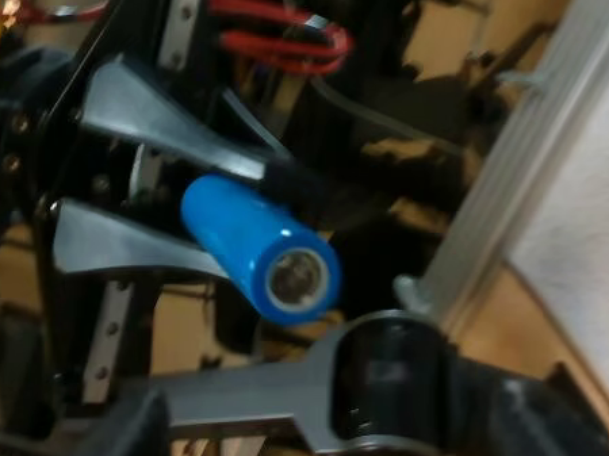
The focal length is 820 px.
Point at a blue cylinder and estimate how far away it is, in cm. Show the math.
Pixel: (255, 242)
Opposite edges: (227, 275), (293, 217)
Apparent size = √((293 − 227)² + (275 − 217)²) = 88 px
True size ≈ 2.0 cm
Depth = focal length × true size / apparent size = 820 × 2.0 / 88 = 18.6 cm
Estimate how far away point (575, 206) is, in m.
0.61
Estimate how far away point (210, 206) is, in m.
0.20
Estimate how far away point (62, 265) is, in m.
0.24
